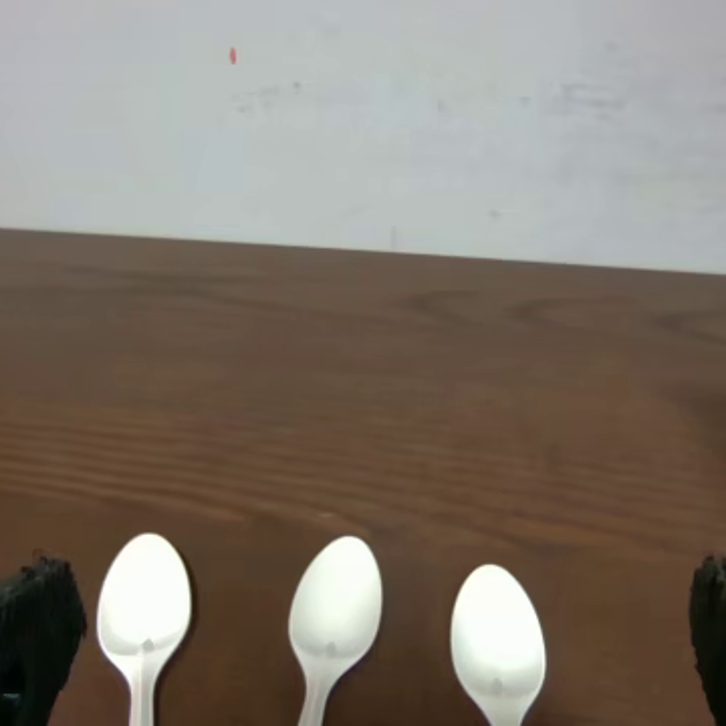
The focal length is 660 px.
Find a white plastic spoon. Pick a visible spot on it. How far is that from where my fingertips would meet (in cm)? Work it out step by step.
Where the fingertips would meet: at (371, 596), depth: about 9.5 cm
White plastic spoon: at (497, 634), depth: about 26.6 cm
Forward = object depth - fingertip depth = 26.6 - 9.5 = 17.1 cm
Right of the fingertips: about 4.9 cm
Down from the fingertips: about 7.6 cm
Straight-line distance = sqrt(forward^2 + right^2 + down^2) = sqrt(17.1^2 + 4.9^2 + 7.6^2) = 19.3 cm
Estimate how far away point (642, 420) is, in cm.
40.4
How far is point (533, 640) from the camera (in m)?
0.265
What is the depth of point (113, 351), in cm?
45.8
